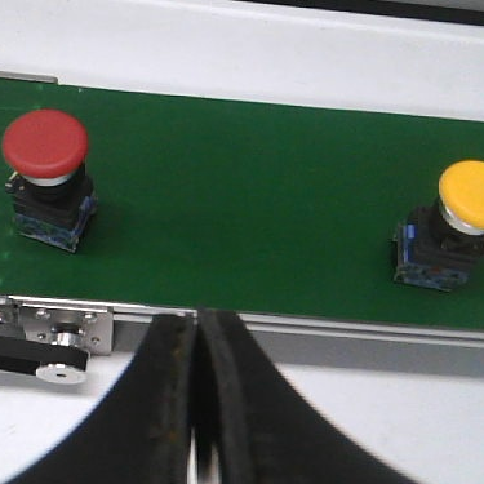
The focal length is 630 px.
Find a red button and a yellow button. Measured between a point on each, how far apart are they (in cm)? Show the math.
Red button: at (45, 141), depth ≈ 29.4 cm
Yellow button: at (479, 192), depth ≈ 29.6 cm
Difference across the image ≈ 20.3 cm
Depth difference = 29.6 − 29.4 = 0.2 cm
Straight-line distance = √(difference across the image² + depth difference²) = √(20.3² + 0.2²) = 20.3 cm
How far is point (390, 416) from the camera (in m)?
0.38
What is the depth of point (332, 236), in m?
0.36
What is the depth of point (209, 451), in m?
0.10
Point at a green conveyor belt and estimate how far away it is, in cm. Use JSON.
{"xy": [240, 205], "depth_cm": 36.6}
